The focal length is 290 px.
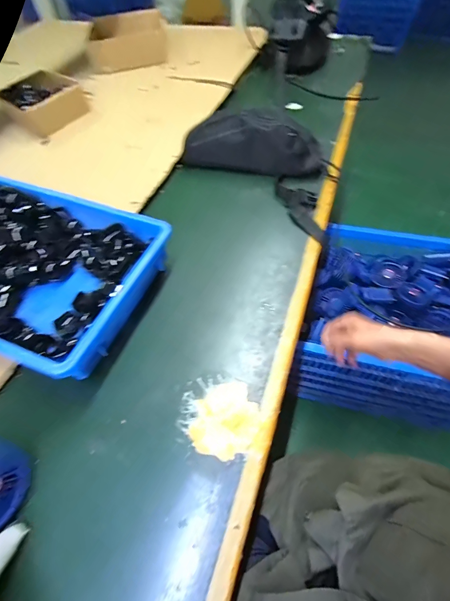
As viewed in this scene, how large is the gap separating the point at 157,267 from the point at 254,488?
305mm

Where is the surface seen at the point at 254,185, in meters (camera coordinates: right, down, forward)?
(0.059, -0.226, 0.581)

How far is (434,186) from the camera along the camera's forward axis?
67.32 inches

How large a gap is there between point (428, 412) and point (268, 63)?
3.519ft

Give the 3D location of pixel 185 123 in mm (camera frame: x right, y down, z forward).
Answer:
(-87, -390, 653)

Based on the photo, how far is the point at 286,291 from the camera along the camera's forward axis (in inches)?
17.55

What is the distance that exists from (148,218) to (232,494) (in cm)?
36.8

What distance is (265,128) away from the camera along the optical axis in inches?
21.32

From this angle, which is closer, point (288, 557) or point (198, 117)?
point (288, 557)

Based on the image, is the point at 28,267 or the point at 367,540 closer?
the point at 367,540

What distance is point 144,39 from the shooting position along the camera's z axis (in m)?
0.814

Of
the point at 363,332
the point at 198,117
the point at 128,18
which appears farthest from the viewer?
the point at 128,18

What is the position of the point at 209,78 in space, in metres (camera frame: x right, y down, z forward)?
(-0.039, -0.558, 0.751)

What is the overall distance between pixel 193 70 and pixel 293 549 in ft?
3.319

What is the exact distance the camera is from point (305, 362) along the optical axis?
84.1 cm

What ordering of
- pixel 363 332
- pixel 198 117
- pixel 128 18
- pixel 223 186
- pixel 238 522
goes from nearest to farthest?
pixel 238 522 < pixel 363 332 < pixel 223 186 < pixel 198 117 < pixel 128 18

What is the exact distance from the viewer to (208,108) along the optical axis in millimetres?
693

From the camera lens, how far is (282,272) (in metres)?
0.470

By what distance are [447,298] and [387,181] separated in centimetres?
121.6

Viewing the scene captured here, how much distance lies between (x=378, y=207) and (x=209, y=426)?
1.860 meters

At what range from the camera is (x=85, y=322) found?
1.230ft

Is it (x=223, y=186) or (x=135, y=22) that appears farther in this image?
(x=135, y=22)

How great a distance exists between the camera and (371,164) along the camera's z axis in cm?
180.9
